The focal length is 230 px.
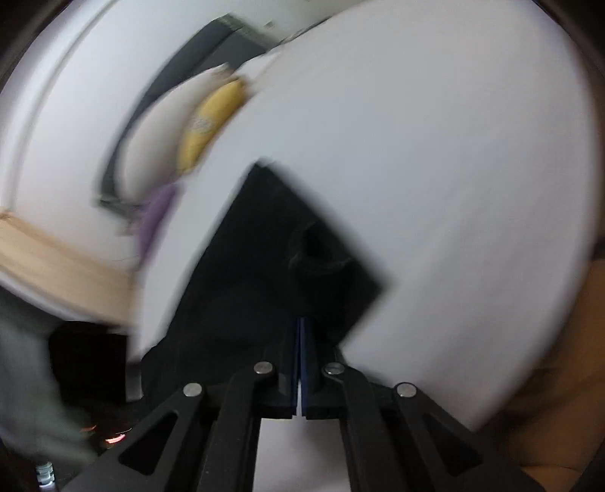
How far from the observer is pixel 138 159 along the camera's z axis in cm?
122.2

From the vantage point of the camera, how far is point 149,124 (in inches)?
44.04

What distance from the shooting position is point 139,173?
1277 mm

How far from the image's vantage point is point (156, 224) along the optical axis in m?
1.07

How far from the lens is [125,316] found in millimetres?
1623

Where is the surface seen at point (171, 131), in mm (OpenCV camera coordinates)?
(-861, -854, 1170)

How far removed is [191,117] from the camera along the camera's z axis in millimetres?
1144

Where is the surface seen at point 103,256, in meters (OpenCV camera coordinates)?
(-2.220, -0.070, 1.896)

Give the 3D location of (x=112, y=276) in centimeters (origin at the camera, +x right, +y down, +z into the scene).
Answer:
(-190.2, 13.4, 174.9)

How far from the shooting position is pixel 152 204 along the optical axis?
1.04 meters

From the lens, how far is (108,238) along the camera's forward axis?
186.8cm

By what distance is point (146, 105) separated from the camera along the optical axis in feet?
4.57
